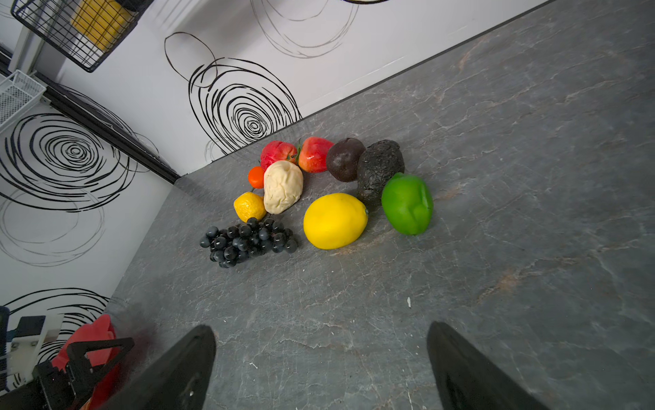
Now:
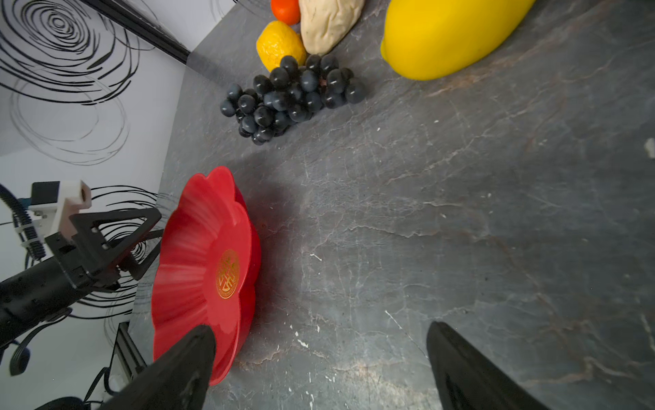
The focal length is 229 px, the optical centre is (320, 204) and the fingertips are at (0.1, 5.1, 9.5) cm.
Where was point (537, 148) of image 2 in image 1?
[373, 295]
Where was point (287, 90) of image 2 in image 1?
[249, 238]
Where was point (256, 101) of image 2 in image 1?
[227, 240]
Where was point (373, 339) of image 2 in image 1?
out of view
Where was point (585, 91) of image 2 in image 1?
[389, 269]
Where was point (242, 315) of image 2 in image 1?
out of view
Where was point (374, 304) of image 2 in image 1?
[289, 403]
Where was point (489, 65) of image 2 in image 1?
[356, 245]
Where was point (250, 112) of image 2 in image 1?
[222, 248]
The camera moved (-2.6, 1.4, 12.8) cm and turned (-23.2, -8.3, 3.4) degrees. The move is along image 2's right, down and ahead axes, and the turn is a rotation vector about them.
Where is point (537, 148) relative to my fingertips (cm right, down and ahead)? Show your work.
In image 1: (373, 295)
Lens distortion: small
Corrected for the turn = (373, 295) rotated by (23.2, 8.3, -3.4) degrees = (407, 195)
Shift in x = 407 - 537 = -130 px
Pixels from centre = 407 - 320 = 87 px
Depth = (focal length · move right - pixels from centre · move ahead) / shift = (229 · (-2.6) - 87 · 12.8) / (-130) = (-595.4 - 1113.6) / (-130) = -1709 / (-130) = 13.1 cm
Right of the camera ≈ 12.5 cm
Down from the camera ≈ -3.0 cm
Offset = (right, down, depth) - fingertips = (12.5, -3.0, 13.1) - (0.1, 5.1, 9.5) = (12.4, -8.1, 3.6) cm
Would closing now pinch that exact spot? no
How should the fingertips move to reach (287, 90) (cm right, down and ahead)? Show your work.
In image 1: (249, 238)
Lens distortion: small, but non-square pixels can throw off triangulation
Depth by eye ≈ 22.9 cm
Right of the camera ≈ -3.3 cm
Down from the camera ≈ -10.6 cm
Offset = (right, down, depth) - fingertips = (-3.3, -10.6, 22.9) - (0.1, 5.1, 9.5) = (-3.4, -15.7, 13.4) cm
Would closing now pinch that exact spot? no
